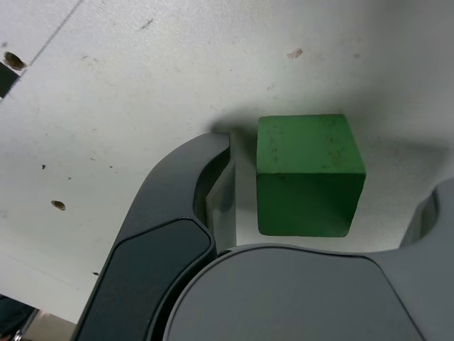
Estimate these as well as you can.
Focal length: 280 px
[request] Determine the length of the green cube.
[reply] 53 mm
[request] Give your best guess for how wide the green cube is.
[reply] 37 mm
